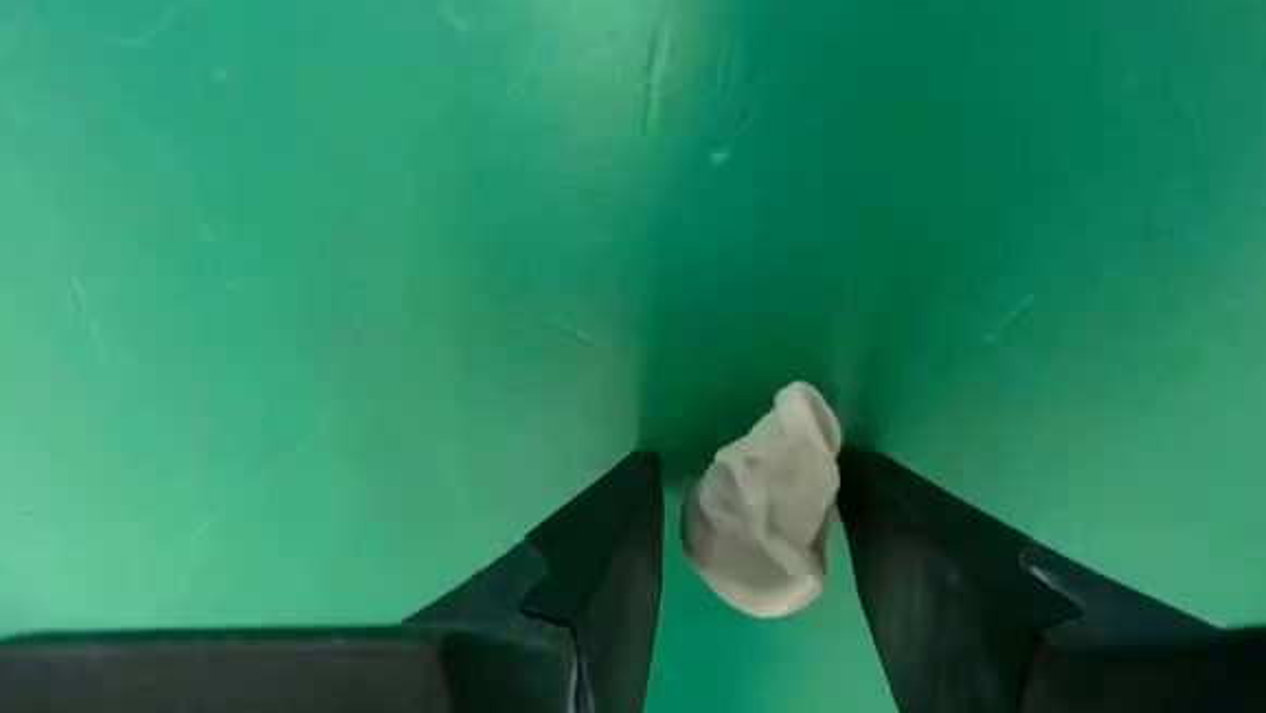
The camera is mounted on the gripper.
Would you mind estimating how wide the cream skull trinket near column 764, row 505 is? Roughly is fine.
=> 0.02 metres
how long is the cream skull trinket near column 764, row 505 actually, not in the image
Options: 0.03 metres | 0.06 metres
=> 0.03 metres
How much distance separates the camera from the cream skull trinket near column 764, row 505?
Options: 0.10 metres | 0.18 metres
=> 0.10 metres
